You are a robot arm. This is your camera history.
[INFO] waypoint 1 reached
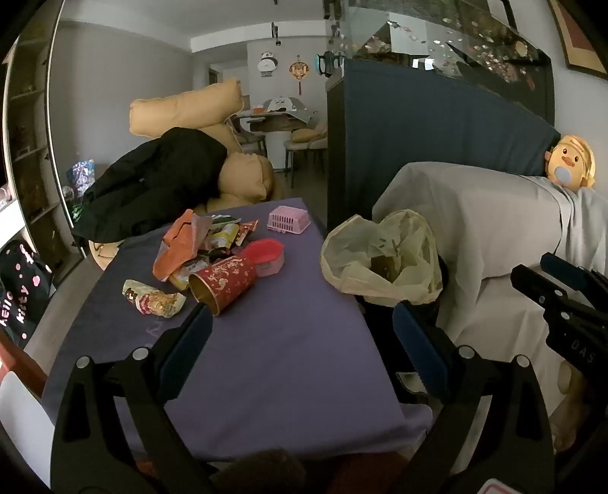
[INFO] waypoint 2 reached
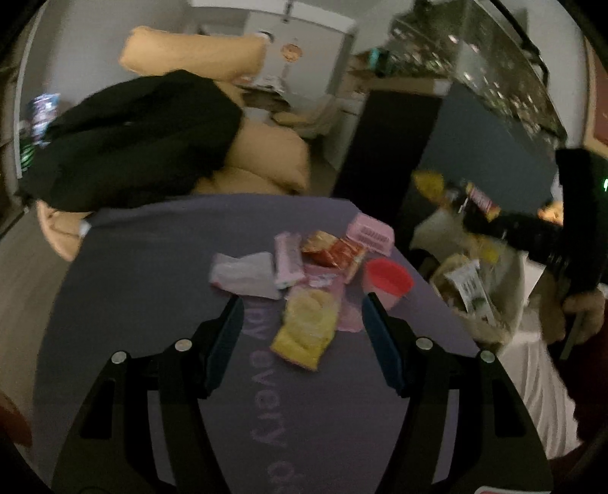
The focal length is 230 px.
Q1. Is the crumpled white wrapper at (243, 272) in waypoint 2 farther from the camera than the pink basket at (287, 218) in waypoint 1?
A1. no

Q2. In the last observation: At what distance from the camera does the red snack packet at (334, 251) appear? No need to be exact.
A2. about 31 centimeters

